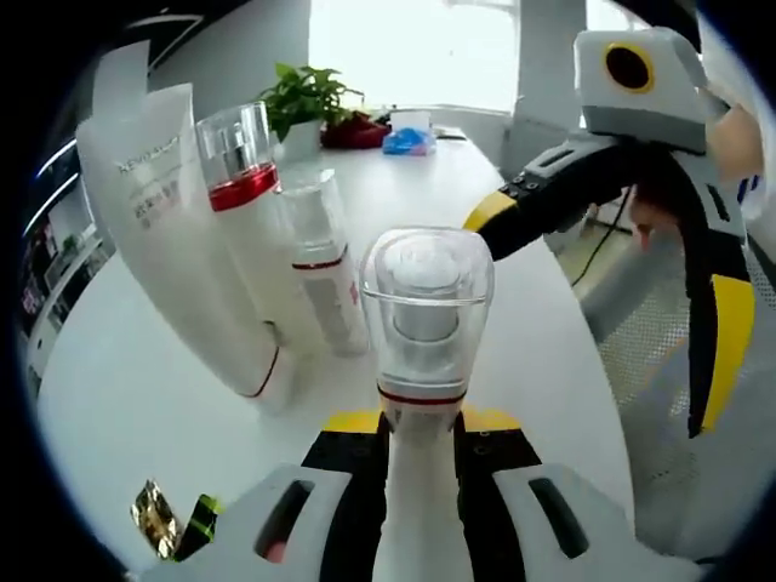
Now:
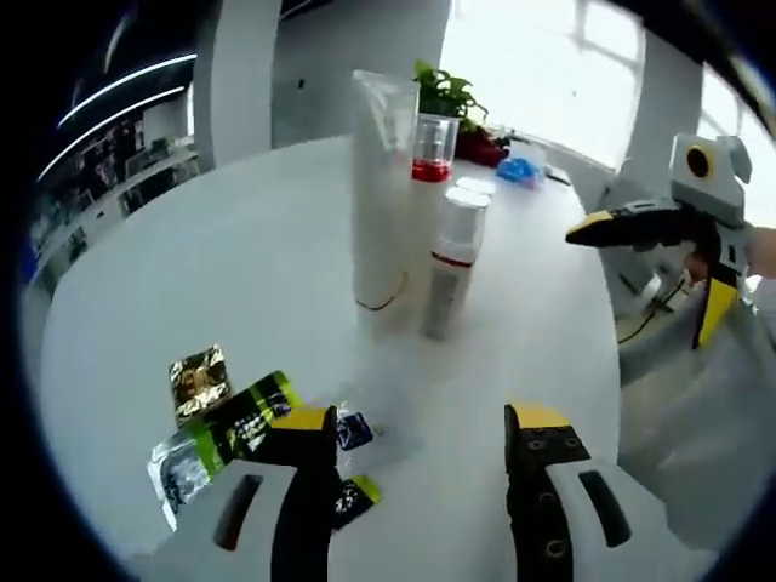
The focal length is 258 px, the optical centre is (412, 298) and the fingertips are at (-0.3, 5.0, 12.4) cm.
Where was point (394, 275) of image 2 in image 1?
[260, 333]
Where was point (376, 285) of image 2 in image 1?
[248, 363]
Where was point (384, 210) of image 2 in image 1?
[184, 279]
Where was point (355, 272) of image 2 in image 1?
[214, 370]
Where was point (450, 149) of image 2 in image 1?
[265, 146]
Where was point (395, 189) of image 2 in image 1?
[186, 242]
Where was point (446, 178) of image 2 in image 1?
[274, 184]
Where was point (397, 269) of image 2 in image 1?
[258, 325]
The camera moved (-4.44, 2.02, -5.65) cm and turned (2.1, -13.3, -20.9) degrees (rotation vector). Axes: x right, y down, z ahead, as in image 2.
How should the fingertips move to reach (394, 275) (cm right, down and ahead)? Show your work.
Same point in image 1: (260, 333)
Lens distortion: too large to triangulate
Depth by eye ≈ 18.2 cm
Right of the camera = (x − centre x) × depth / focal length = (394 − 412) × 18.2 / 258 = -1.3 cm
Down from the camera = (y − centre y) × depth / focal length = (275 − 298) × 18.2 / 258 = -1.6 cm
Offset = (right, down, depth) − fingertips = (-1.3, -1.6, 18.2) − (-0.3, 5.0, 12.4) = (-1.0, -6.6, 5.8) cm
Would the fingertips close on that exact spot? no
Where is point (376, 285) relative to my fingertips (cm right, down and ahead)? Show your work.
Same point in image 1: (248, 363)
Lens distortion: too large to triangulate
Depth by eye ≈ 17.5 cm
Right of the camera = (x − centre x) × depth / focal length = (376 − 412) × 17.5 / 258 = -2.4 cm
Down from the camera = (y − centre y) × depth / focal length = (285 − 298) × 17.5 / 258 = -0.9 cm
Offset = (right, down, depth) − fingertips = (-2.4, -0.9, 17.5) − (-0.3, 5.0, 12.4) = (-2.1, -5.9, 5.1) cm
Would the fingertips close on that exact spot? no
